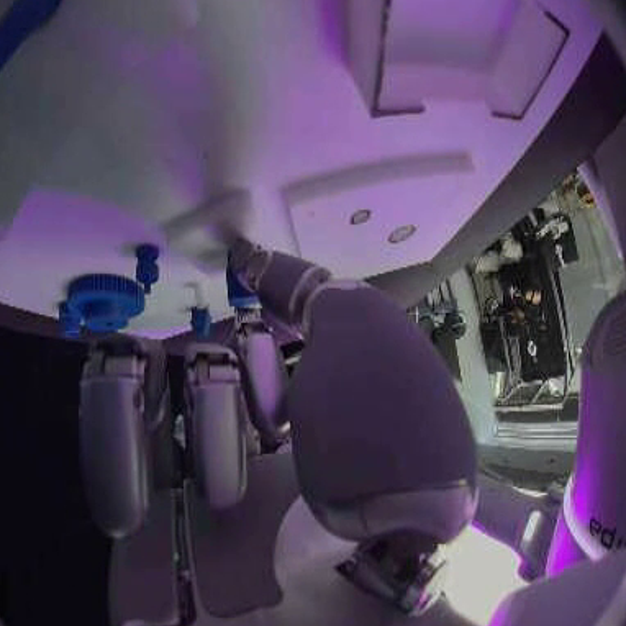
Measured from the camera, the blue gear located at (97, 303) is 11.1 centimetres away.
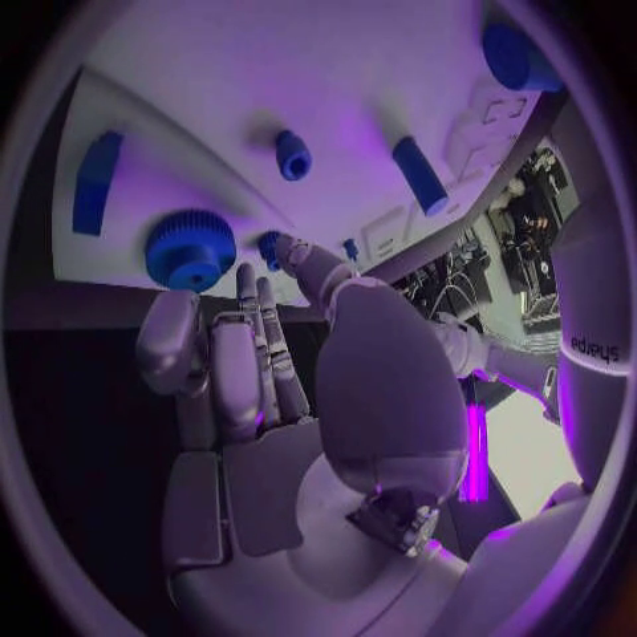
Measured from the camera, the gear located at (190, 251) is 8.8 centimetres away.
